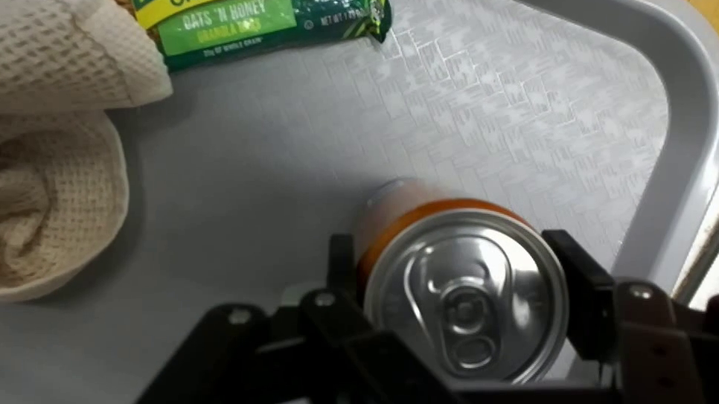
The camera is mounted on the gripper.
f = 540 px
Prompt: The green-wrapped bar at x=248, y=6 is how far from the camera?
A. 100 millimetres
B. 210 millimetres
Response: B.

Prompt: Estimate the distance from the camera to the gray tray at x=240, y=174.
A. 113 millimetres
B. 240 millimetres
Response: B.

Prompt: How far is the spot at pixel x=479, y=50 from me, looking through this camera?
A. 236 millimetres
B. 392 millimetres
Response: A.

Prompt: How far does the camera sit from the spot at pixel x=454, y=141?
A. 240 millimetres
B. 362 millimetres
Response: A.

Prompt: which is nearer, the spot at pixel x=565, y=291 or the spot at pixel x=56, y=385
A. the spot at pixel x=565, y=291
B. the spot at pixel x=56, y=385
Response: A.

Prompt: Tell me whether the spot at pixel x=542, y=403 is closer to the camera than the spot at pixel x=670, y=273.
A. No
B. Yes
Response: B.

